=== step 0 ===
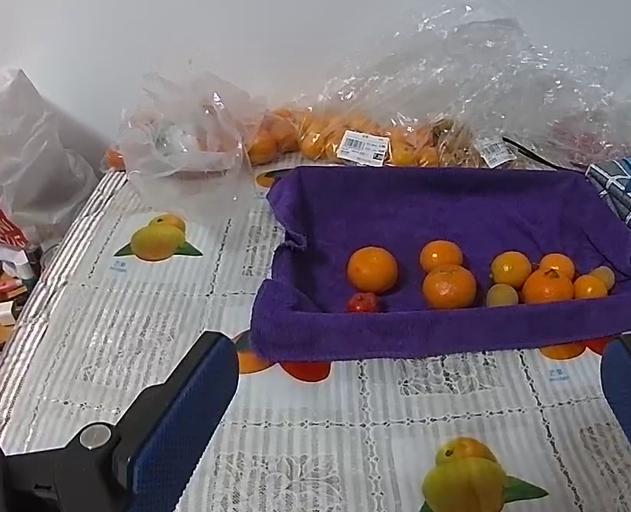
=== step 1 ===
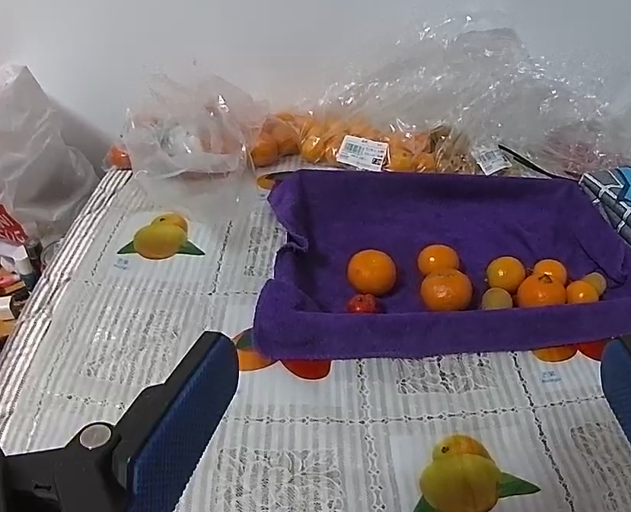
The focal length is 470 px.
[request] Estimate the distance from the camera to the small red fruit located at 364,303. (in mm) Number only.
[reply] 364
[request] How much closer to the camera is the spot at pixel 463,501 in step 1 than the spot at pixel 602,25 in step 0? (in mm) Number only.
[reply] 259
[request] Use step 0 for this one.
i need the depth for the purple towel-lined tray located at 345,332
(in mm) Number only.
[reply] 328
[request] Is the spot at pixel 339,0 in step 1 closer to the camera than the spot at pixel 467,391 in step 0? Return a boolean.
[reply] False
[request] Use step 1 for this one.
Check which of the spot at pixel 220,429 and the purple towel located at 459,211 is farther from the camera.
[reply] purple towel located at 459,211
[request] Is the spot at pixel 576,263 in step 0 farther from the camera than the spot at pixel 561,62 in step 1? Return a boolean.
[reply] False
